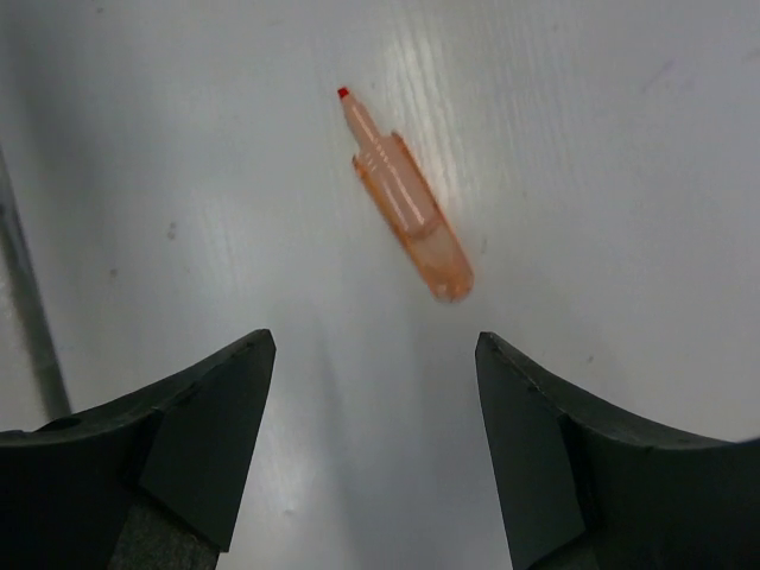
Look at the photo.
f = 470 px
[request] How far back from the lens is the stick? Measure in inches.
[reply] about 8.6 in
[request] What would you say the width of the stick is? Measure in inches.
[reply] about 1.1 in
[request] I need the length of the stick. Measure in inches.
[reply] about 4.6 in
